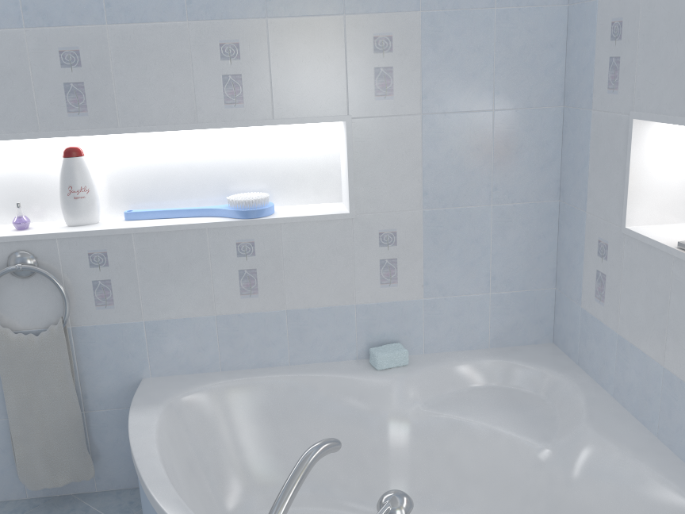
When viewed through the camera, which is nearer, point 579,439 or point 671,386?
point 671,386

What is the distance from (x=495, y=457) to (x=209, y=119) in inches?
56.9

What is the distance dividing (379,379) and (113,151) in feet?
4.10

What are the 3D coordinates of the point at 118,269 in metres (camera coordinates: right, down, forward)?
(-0.78, 0.04, 2.42)

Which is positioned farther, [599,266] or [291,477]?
[599,266]

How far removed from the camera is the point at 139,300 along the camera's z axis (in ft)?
8.06

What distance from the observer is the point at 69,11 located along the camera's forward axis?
2189mm

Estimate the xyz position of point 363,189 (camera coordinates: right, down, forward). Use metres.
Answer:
(0.07, -0.23, 2.46)

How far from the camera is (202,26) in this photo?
225 cm

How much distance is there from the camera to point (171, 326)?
250cm

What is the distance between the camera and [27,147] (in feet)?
8.07

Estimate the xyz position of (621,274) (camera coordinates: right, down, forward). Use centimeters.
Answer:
(85, 5, 216)

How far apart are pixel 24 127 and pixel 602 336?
200 cm

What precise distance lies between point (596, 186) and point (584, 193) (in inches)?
3.4

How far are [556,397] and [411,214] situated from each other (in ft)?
2.62

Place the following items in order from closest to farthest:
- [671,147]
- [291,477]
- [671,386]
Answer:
[291,477], [671,386], [671,147]

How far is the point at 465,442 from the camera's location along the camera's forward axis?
234cm

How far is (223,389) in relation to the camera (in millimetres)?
2487

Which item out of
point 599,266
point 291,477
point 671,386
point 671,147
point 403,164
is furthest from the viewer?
point 403,164

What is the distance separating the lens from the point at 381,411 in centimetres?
242

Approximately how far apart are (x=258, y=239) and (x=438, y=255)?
652 millimetres

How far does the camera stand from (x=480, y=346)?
2.67 meters
